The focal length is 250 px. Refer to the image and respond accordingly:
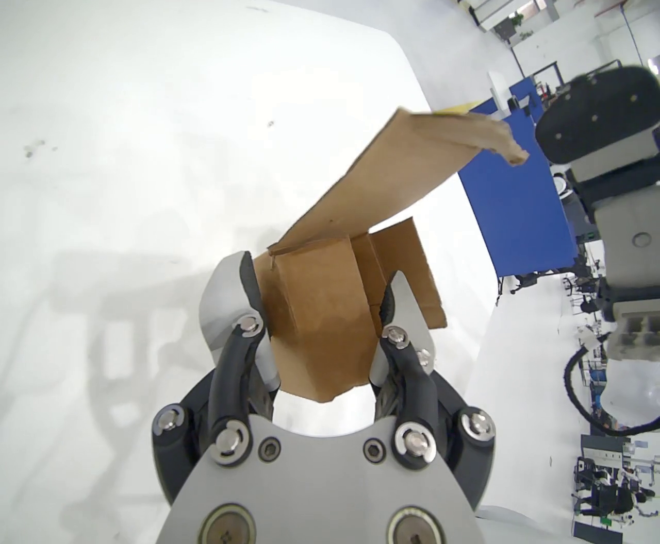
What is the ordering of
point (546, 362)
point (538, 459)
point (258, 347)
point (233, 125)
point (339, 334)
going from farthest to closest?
point (546, 362)
point (538, 459)
point (233, 125)
point (339, 334)
point (258, 347)

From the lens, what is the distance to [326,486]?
5.2cm

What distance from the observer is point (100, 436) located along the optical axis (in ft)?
0.403

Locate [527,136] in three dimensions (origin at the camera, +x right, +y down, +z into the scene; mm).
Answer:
(672, -461, 755)

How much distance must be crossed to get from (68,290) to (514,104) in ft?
4.079

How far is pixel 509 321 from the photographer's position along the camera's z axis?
9.046 feet

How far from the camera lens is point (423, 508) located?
4.9 centimetres

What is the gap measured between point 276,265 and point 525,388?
3.895 metres

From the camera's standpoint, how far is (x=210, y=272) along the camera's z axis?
17.5 centimetres

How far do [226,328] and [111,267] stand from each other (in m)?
0.101

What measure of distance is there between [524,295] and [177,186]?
4.209 metres

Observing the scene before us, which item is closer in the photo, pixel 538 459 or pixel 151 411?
pixel 151 411

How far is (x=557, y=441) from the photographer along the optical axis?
11.305 feet

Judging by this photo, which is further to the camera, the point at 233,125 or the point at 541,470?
the point at 541,470

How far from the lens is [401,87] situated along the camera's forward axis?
1.381ft

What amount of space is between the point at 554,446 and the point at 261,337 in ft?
17.581

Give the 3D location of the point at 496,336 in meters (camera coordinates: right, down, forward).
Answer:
(1.816, 0.600, 2.492)

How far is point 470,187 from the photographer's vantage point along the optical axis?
3.130 feet

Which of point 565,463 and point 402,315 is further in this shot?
point 565,463

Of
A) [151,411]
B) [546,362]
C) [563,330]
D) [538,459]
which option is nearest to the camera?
[151,411]

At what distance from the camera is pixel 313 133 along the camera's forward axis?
0.870 ft

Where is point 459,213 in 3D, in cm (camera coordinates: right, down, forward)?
(27.3, -12.9, 48.2)

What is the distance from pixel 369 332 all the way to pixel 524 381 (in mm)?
3809
